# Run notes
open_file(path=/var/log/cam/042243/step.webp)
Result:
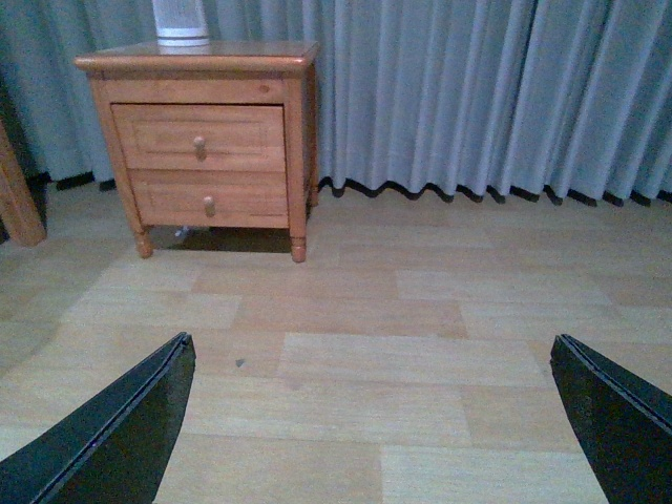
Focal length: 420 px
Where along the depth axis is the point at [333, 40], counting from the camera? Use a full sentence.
In camera coordinates, the point at [333, 40] has a depth of 1.034 m.
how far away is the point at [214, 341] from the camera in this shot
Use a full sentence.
Seen from the camera, the point at [214, 341] lies at a depth of 0.862 m.
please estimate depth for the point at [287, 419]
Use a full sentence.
The distance between the lens and the point at [287, 419] is 0.701 m.
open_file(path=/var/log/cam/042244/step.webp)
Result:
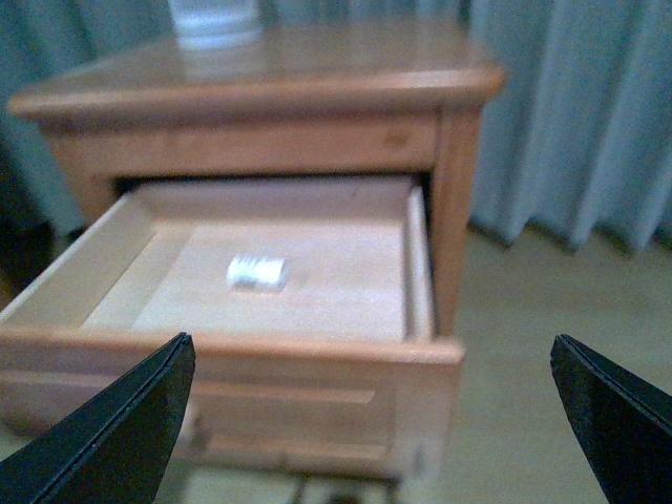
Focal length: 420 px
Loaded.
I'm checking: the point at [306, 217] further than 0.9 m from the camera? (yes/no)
no
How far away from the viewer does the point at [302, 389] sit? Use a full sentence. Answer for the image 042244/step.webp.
From where the picture was taken, the point at [302, 389] is about 0.283 m away.
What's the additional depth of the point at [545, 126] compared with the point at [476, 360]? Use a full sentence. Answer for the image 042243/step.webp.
The range offset of the point at [545, 126] beyond the point at [476, 360] is 0.216 m.
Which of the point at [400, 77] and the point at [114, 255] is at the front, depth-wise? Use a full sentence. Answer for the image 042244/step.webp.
Depth-wise, of the point at [400, 77] and the point at [114, 255], the nearer is the point at [400, 77].
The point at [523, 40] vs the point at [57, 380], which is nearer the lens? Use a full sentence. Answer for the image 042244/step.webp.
When the point at [523, 40] and the point at [57, 380] are compared by distance to the camera, the closer is the point at [57, 380].
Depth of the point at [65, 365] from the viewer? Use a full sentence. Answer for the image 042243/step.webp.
Relative to the camera, the point at [65, 365] sits at a depth of 0.801 m.
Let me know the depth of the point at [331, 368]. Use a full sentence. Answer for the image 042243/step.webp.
The estimated depth of the point at [331, 368] from the camera is 0.809 m.
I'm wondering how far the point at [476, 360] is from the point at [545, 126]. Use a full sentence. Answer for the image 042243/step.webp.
The direct distance between the point at [545, 126] and the point at [476, 360] works out to 0.629 m.
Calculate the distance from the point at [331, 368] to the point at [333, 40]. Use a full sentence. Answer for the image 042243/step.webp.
The vector from the point at [331, 368] to the point at [333, 40] has a length of 0.787 m.
